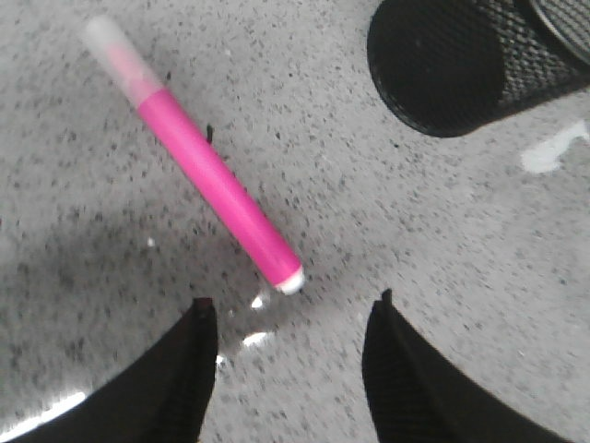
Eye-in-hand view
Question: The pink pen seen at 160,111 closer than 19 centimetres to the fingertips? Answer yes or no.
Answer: Yes.

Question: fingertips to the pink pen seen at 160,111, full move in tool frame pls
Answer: Left by 5.3 centimetres, up by 4.2 centimetres, forward by 8.8 centimetres.

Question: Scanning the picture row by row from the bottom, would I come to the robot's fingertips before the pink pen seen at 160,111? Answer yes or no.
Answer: Yes.

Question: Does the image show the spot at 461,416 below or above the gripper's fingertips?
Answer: Below.

